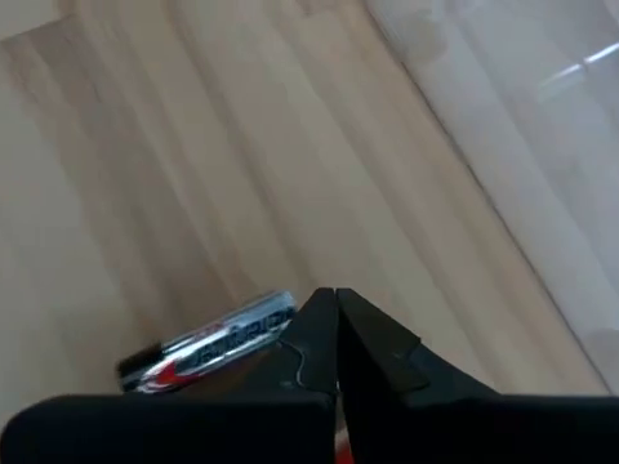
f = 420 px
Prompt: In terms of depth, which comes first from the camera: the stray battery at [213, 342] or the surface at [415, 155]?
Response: the stray battery at [213, 342]

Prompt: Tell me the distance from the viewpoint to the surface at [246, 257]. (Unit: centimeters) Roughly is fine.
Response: 12 cm

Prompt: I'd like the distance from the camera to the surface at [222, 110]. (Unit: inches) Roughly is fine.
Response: 5 in

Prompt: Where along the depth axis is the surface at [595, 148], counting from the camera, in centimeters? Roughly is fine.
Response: 15 cm

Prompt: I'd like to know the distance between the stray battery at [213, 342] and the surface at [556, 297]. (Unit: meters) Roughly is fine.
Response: 0.11 m

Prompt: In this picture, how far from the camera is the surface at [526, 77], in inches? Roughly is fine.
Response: 6 in

